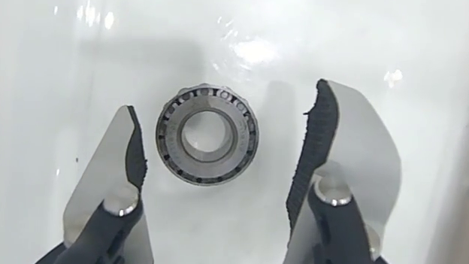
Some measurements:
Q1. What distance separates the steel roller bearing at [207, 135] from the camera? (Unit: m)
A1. 0.140

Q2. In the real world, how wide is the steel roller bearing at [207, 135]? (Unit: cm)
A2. 3.7

